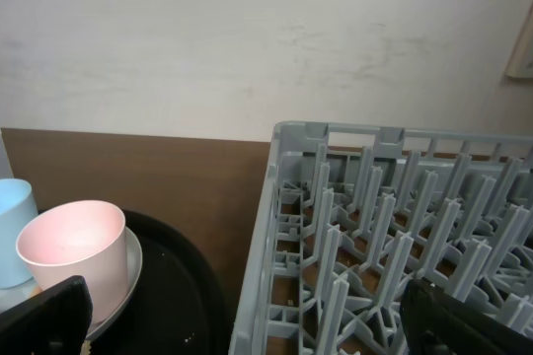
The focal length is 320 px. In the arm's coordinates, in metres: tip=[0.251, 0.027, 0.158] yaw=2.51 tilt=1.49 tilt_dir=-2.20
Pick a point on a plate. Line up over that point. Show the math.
Plate: at (1, 300)
Where the gripper would land: below the picture
Offset right in the picture ≈ -0.222 m
Offset up in the picture ≈ 0.131 m
Picture right, in the arm's axes = (cos(yaw), sin(yaw)) = (cos(2.51), sin(2.51)) = (-0.807, 0.590)
Picture up, in the arm's axes = (-sin(yaw), cos(yaw)) = (-0.590, -0.807)
Move = offset right * picture right + offset up * picture up = -0.222 * (-0.807, 0.590) + 0.131 * (-0.590, -0.807) = (0.102, -0.237) m
Target = tip + move = (0.251, 0.027) + (0.102, -0.237) = (0.353, -0.210) m
Length of the move = sqrt(0.102^2 + (-0.237)^2) = 0.258 m
Lined up to begin with (within 0.02 m)? 0.258 >= 0.02, so no
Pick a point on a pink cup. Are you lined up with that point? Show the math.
Pink cup: at (71, 241)
Where the gripper would land: below the picture
Offset right in the picture ≈ -0.149 m
Offset up in the picture ≈ 0.146 m
Picture right, in the arm's axes = (cos(yaw), sin(yaw)) = (cos(2.51), sin(2.51)) = (-0.807, 0.590)
Picture up, in the arm's axes = (-sin(yaw), cos(yaw)) = (-0.590, -0.807)
Move = offset right * picture right + offset up * picture up = -0.149 * (-0.807, 0.590) + 0.146 * (-0.590, -0.807) = (0.034, -0.206) m
Target = tip + move = (0.251, 0.027) + (0.034, -0.206) = (0.285, -0.179) m
Length of the move = sqrt(0.034^2 + (-0.206)^2) = 0.209 m
Lined up (within 0.02 m)? 0.209 >= 0.02, so no
